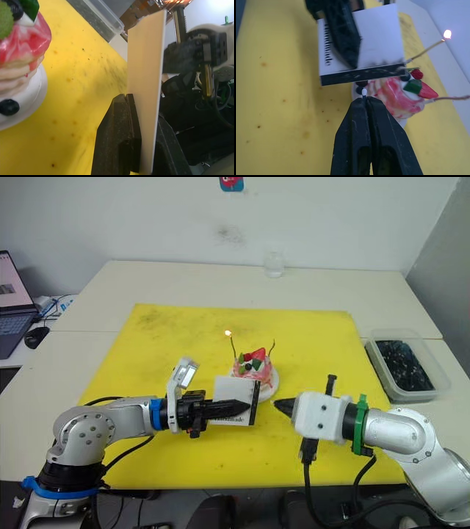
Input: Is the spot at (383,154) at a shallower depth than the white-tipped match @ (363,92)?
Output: yes
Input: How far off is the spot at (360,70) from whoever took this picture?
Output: The spot at (360,70) is at a depth of 14 cm.
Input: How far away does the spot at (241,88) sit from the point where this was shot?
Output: The range from the camera to the spot at (241,88) is 16 cm.
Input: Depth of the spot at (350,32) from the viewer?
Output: Looking through the camera, the spot at (350,32) is about 13 cm away.
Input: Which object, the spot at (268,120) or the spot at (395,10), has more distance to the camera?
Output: For the spot at (268,120) versus the spot at (395,10), the deeper object is the spot at (268,120).
